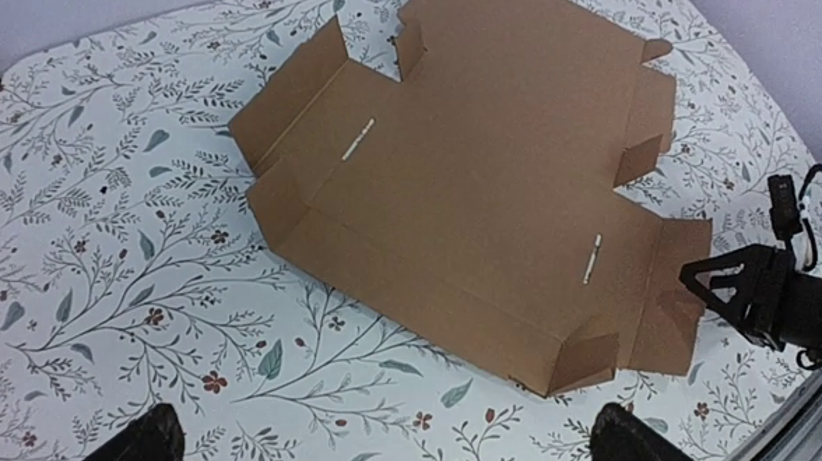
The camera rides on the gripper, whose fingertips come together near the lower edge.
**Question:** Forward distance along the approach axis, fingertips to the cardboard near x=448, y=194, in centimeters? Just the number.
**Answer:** 34.0

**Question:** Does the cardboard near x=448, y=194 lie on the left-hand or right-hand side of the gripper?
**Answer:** right

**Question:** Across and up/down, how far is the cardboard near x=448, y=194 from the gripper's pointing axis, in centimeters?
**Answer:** right: 5.7, then down: 10.0

